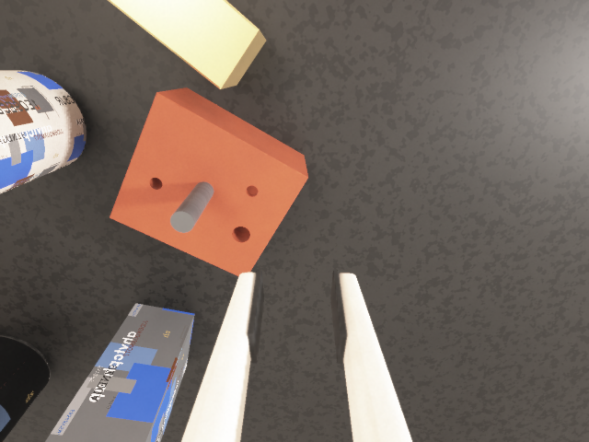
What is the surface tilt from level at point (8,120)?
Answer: 90 deg
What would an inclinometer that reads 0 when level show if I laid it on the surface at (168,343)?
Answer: 90 deg
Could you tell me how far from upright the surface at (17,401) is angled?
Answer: 0 deg
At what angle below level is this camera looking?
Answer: 65 deg
